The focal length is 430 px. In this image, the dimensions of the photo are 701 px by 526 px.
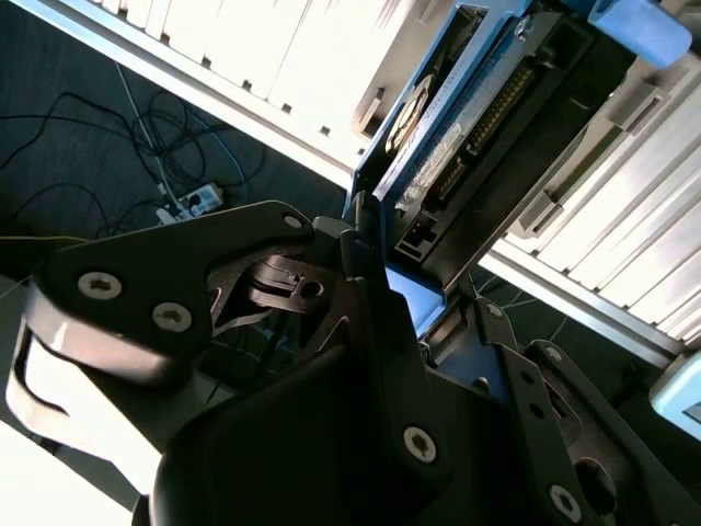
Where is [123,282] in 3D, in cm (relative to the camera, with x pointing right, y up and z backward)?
(-3.8, -0.4, -7.3)

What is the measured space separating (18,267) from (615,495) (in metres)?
1.93

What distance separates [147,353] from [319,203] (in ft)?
4.22

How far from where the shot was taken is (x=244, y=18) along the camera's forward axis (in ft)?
1.16

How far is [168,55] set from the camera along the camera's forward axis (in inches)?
14.84

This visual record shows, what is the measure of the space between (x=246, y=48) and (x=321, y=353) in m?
0.35

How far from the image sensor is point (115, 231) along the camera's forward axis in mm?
1458

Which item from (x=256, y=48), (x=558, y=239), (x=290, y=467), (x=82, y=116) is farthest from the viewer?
(x=82, y=116)

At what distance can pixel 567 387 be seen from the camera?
10.9cm

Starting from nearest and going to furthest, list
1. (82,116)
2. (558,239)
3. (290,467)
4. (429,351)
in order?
(290,467)
(429,351)
(558,239)
(82,116)

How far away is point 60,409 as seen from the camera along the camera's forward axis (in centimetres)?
7.9

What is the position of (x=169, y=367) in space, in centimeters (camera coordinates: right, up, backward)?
(-2.8, -1.6, -6.7)

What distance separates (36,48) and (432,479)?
61.12 inches

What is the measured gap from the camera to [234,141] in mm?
1269

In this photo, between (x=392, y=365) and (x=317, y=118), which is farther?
(x=317, y=118)

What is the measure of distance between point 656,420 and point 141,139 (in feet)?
6.64

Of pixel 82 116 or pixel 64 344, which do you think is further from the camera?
pixel 82 116

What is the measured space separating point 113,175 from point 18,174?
0.32 meters

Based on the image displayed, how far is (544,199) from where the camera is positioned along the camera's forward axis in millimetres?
381

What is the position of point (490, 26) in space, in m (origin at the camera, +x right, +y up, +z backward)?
(0.042, 0.069, -0.127)

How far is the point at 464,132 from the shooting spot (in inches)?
4.84

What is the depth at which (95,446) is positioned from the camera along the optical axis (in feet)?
0.24

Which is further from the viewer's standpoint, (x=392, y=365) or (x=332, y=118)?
(x=332, y=118)
